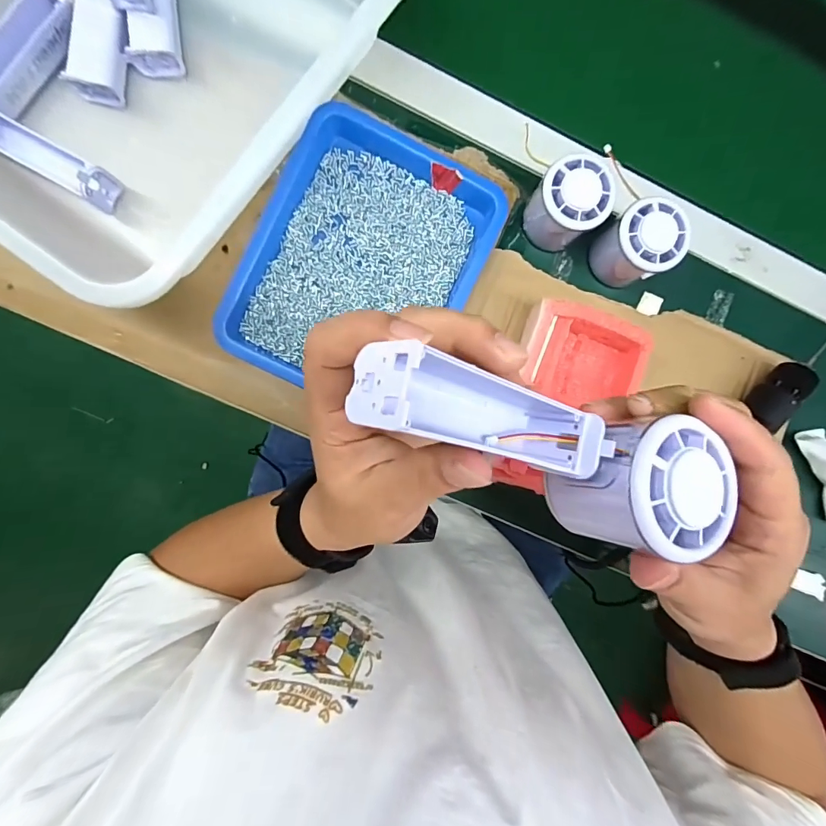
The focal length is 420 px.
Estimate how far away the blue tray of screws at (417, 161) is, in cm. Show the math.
Edge pixels: (419, 142), (297, 385)
Physical size ≈ 22.8 cm
Size in the image = √((419 - 297)² + (385 - 142)²) = 272 px
Distance = focal length · physical size / size in the image = 420 · 22.8 / 272 = 35.2 cm
